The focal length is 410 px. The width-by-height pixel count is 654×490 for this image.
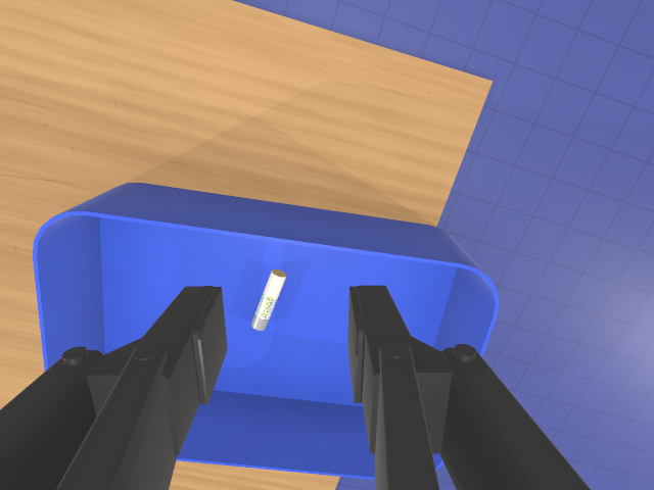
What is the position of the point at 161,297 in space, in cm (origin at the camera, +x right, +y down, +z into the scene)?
(-11.4, 3.6, 28.0)

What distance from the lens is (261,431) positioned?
0.279m

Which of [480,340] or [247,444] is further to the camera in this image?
[247,444]

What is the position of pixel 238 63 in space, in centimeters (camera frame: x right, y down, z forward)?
(-5.0, -10.3, 23.1)

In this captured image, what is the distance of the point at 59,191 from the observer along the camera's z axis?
0.837 feet

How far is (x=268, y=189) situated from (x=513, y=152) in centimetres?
15.6

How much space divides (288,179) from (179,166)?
0.068 metres

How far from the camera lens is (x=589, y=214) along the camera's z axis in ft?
0.889

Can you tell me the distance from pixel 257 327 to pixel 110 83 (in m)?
0.174

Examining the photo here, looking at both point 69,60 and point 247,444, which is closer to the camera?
point 69,60

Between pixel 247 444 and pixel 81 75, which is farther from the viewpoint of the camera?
pixel 247 444

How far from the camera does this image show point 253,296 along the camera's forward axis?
281mm

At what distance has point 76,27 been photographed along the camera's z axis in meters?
0.223

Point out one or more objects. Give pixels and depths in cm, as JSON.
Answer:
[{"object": "bin", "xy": [305, 335], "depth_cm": 29.3}, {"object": "battery", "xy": [268, 299], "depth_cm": 27.0}]

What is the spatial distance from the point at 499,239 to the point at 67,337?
0.279 meters

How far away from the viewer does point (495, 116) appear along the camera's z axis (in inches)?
9.73

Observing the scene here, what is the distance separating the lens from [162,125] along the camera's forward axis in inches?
9.54

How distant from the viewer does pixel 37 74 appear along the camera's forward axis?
0.231m
